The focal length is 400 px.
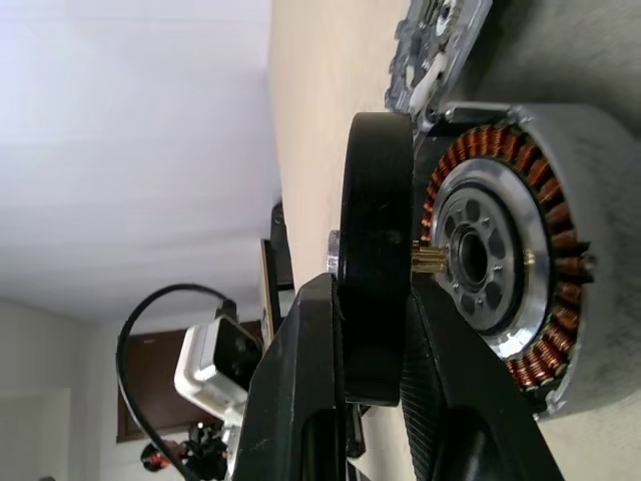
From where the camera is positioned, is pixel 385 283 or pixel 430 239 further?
pixel 430 239

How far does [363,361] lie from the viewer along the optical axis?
0.082 meters

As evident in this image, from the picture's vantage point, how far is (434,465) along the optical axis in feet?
0.202

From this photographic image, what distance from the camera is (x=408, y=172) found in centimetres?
8.7

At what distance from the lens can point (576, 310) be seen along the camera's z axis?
8.7 cm

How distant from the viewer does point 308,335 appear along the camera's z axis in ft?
0.219

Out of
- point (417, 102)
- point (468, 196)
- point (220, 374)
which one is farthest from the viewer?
point (220, 374)

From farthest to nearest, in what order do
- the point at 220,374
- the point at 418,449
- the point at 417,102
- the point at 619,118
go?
the point at 220,374 > the point at 417,102 > the point at 619,118 > the point at 418,449

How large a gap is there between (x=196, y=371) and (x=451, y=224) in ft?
0.492

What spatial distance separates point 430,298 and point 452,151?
71mm

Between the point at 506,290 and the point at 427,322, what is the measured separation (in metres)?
0.044

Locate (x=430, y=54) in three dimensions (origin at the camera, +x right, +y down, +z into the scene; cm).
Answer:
(4.3, -7.3, 15.2)

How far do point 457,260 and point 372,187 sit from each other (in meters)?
0.056

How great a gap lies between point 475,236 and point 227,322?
0.492 ft

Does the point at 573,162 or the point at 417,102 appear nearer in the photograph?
the point at 573,162

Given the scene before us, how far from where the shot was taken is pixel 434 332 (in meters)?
0.068

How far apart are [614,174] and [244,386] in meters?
0.196

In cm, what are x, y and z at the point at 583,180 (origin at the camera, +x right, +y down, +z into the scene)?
(5.8, -1.3, 8.6)

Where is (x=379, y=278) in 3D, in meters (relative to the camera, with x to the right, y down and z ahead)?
(0.012, 0.007, 0.080)

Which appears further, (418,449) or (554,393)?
(554,393)

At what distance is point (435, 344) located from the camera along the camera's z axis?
0.215 feet

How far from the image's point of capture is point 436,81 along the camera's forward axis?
14.6cm

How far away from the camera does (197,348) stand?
8.34 inches
